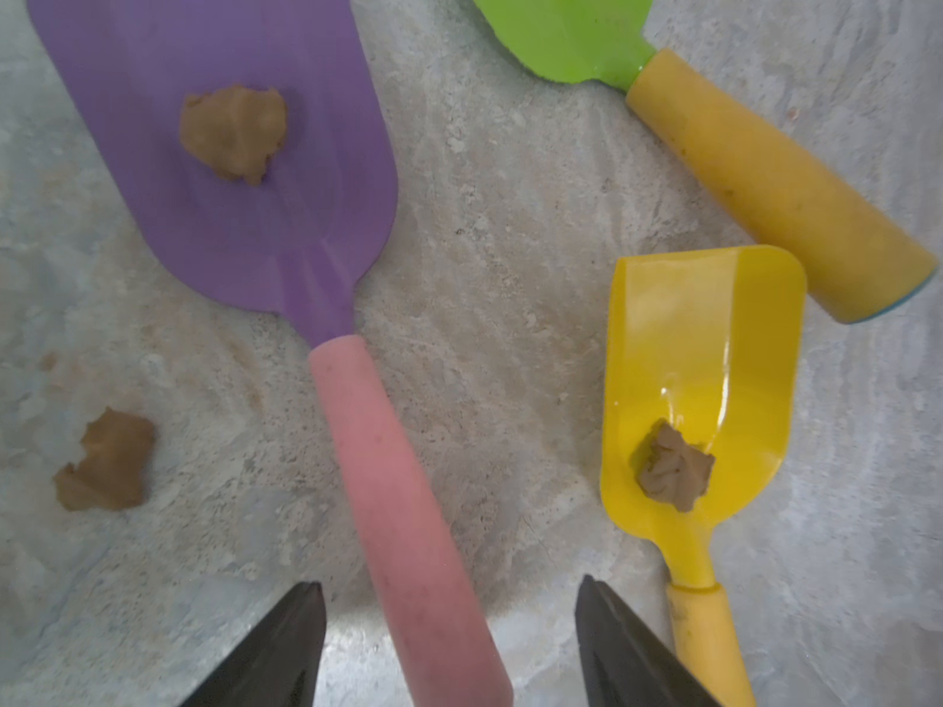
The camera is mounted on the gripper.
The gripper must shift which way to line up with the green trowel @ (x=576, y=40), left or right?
Right.

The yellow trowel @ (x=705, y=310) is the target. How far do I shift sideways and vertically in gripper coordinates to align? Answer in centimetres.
8.0 cm right, 4.8 cm up.

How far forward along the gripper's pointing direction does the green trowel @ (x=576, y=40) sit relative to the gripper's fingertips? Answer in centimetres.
10.3 cm.

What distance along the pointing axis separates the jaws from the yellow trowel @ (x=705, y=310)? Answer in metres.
0.058 m.

